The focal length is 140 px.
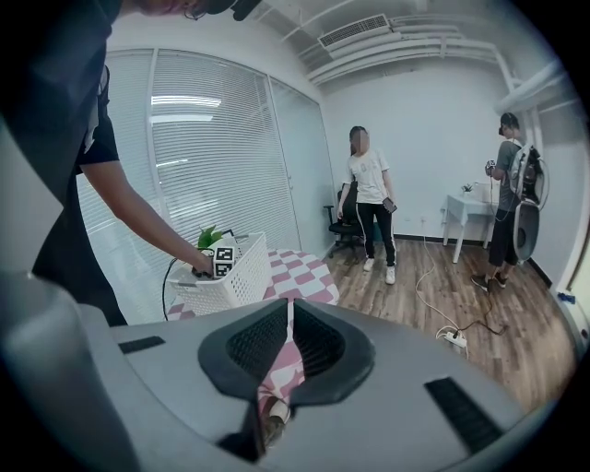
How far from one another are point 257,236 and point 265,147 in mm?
941

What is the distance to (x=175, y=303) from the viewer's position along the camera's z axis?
53.5cm

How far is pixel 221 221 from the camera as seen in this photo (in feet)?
2.942

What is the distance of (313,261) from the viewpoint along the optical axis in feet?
2.306

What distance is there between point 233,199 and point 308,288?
0.799m

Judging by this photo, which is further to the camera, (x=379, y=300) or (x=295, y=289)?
(x=379, y=300)

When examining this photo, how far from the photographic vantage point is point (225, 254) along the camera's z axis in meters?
0.414

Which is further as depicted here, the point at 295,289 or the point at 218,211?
the point at 218,211

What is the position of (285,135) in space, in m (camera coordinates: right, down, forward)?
(-0.086, -1.022, 1.286)

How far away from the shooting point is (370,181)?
122.3cm

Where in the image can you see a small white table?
(470, 207)

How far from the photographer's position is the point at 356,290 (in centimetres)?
133.3

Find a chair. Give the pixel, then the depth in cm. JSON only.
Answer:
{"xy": [343, 226], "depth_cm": 187.1}

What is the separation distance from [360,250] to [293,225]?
1.216m

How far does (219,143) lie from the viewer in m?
0.820

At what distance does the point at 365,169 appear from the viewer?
1.200m

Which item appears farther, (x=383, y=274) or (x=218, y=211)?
(x=383, y=274)

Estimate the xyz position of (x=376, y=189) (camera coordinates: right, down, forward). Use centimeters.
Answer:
(82.1, -43.4, 122.4)

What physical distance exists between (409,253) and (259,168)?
217.6 cm
